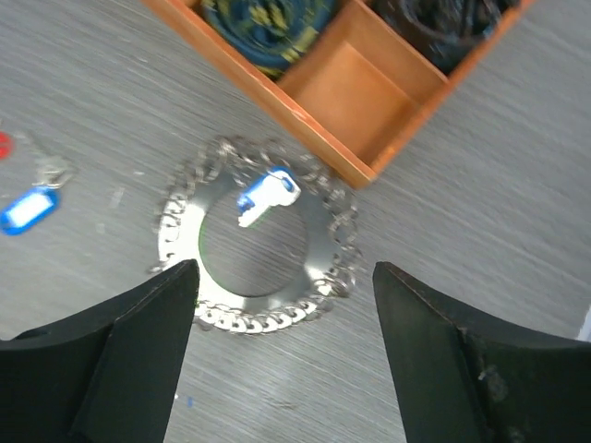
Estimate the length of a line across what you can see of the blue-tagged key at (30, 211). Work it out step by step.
Physical size ≈ 2.3 cm
Endpoints: (20, 197), (38, 222)
Size in pixels = sqrt((38 - 20)^2 + (222 - 197)^2) = 31 px
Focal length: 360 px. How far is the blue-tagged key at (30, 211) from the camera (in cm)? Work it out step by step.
Depth = focal length * physical size / size in pixels = 360 * 2.3 / 31 = 26.7 cm
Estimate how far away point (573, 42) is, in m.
0.307
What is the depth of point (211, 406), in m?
0.275
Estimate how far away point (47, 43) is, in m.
0.282
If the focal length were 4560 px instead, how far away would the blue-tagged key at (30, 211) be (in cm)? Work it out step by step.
Depth = focal length * physical size / size in pixels = 4560 * 2.3 / 31 = 338.3 cm
